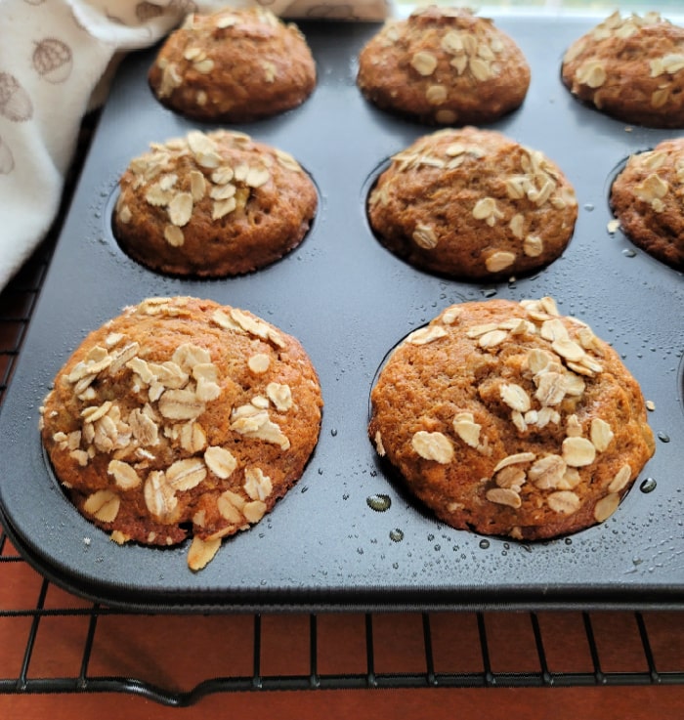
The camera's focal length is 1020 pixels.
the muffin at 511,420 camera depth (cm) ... 25.5
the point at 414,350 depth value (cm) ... 27.4
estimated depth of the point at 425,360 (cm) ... 27.0
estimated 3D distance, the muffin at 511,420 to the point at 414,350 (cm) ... 3.5
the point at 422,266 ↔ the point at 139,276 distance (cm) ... 8.4
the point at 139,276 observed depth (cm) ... 30.3
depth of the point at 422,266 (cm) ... 30.6
